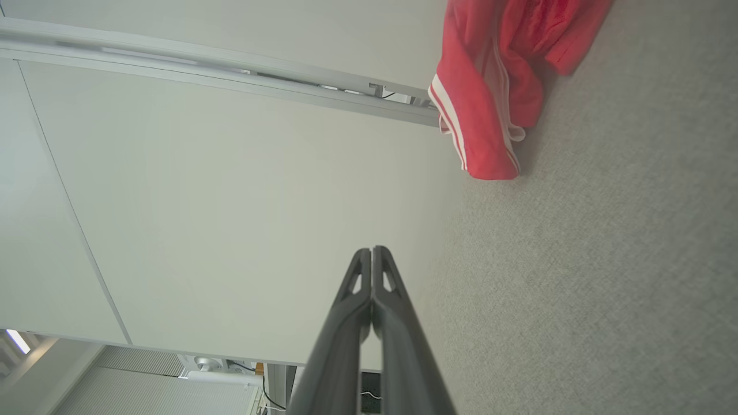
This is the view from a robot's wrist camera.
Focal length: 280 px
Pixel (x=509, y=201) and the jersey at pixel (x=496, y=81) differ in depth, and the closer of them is the jersey at pixel (x=496, y=81).
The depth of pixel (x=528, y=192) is 0.218 m.
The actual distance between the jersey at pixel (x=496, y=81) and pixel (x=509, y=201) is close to 0.100 m.
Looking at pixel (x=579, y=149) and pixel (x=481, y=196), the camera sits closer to pixel (x=579, y=149).
